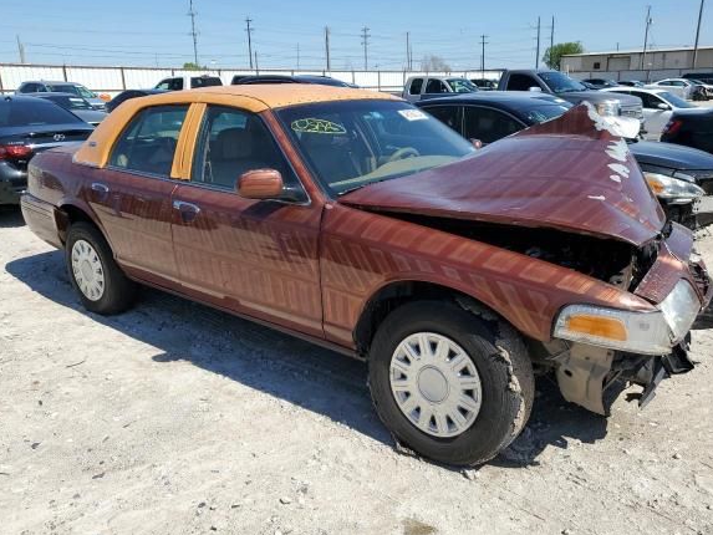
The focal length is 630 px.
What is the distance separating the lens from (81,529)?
2.65m

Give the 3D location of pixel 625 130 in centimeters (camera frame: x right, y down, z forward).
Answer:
(300, -154, 699)

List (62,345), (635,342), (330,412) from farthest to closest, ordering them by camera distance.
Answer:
(62,345) → (330,412) → (635,342)

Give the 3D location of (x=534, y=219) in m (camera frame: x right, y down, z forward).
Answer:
(0.73, -0.20, 2.56)

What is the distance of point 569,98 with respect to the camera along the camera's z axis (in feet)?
38.1

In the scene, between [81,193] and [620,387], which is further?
[81,193]

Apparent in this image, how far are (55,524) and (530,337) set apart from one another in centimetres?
214

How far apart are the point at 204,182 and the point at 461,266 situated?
186 cm

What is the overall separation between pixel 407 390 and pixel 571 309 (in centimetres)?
89

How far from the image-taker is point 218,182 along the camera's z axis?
3.77 m

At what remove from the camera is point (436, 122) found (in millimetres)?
4377

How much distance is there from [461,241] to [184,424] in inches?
70.8

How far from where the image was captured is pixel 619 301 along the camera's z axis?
2428 millimetres

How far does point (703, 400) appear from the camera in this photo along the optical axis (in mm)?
3472

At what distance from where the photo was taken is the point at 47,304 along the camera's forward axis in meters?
5.32

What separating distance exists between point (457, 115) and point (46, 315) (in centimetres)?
477

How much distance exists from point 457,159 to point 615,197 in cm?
124

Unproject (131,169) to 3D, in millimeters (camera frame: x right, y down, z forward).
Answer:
(-1545, -671, 4378)

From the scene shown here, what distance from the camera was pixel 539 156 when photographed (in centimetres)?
317

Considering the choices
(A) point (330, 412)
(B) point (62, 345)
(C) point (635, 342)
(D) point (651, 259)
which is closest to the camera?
(C) point (635, 342)

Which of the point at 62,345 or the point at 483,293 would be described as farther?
the point at 62,345

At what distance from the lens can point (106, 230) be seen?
4551 millimetres

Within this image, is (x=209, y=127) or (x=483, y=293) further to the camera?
(x=209, y=127)
